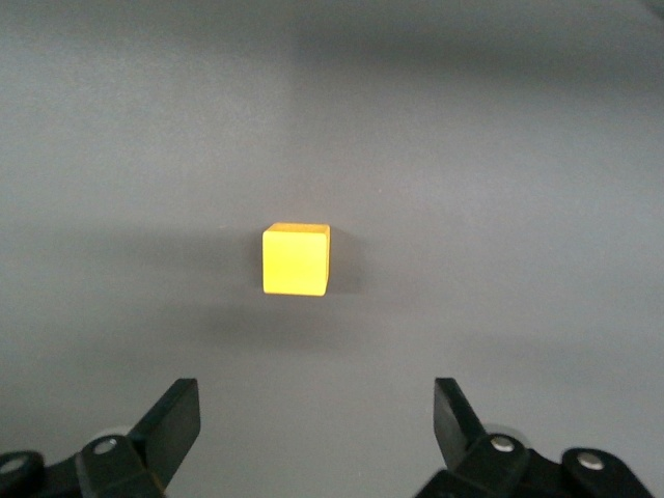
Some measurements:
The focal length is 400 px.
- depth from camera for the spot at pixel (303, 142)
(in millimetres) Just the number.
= 345
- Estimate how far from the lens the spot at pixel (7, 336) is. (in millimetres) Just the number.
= 392
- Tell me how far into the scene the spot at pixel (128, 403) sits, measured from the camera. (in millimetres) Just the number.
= 402
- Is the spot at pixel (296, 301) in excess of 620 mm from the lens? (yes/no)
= No.
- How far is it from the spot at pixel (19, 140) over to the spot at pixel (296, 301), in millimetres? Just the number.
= 285
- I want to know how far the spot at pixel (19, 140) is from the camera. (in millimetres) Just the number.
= 354
